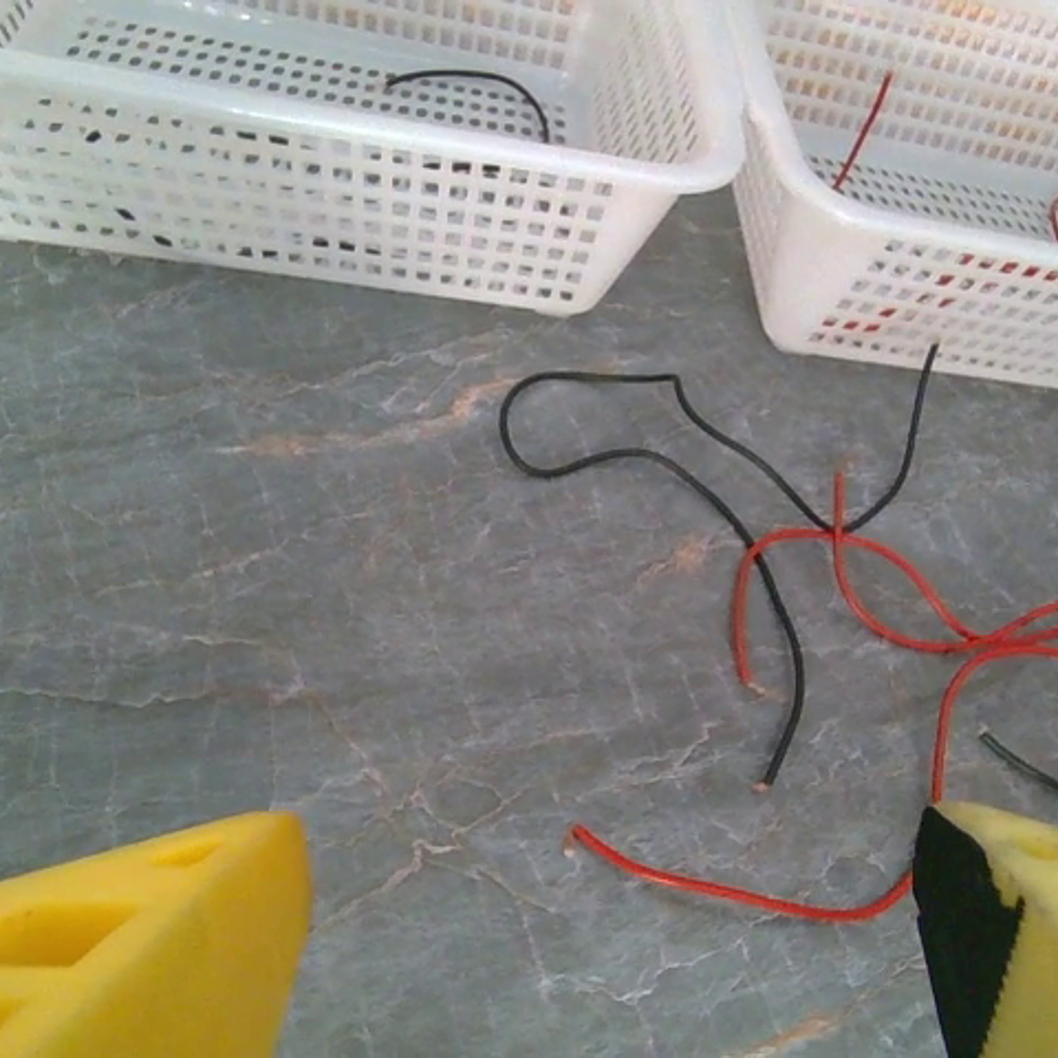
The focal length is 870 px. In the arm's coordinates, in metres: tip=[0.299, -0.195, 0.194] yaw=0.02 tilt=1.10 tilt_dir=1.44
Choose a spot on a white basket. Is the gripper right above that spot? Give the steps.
White basket: pixel (236, 133)
Going straight down, the gripper lands at: (433, 1031)
Gap right in the image ≈ -0.101 m
Gap up in the image ≈ 0.249 m
Image right, in the arm's axes = (cos(yaw), sin(yaw)) = (cos(0.02), sin(0.02)) = (1.000, 0.020)
Image up, in the arm's axes = (-sin(yaw), cos(yaw)) = (-0.020, 1.000)
Move = gap right × image right + gap up × image up = -0.101 × (1.000, 0.020) + 0.249 × (-0.020, 1.000) = (-0.106, 0.247) m
Goal = tip + move = (0.299, -0.195) + (-0.106, 0.247) = (0.193, 0.052) m
Length of the move = √((-0.106)² + 0.247²) = 0.269 m
Lined up (within 0.02 m)? 0.269 ≥ 0.02, so no
